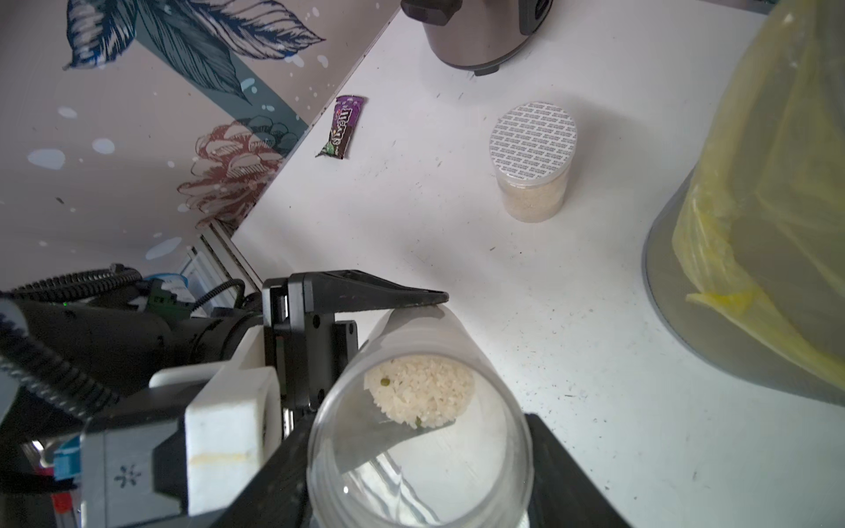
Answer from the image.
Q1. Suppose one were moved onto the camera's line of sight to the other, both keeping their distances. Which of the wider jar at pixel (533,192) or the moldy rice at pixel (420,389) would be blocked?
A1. the wider jar

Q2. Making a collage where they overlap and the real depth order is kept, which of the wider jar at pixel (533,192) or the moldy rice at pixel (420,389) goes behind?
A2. the wider jar

